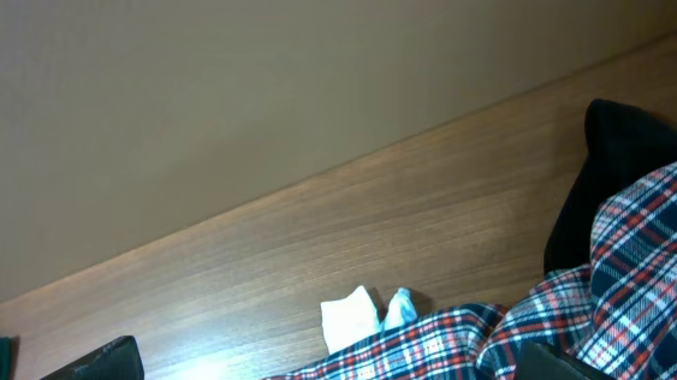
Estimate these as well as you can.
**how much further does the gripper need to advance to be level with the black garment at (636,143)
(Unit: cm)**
32.2

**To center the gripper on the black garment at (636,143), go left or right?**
right

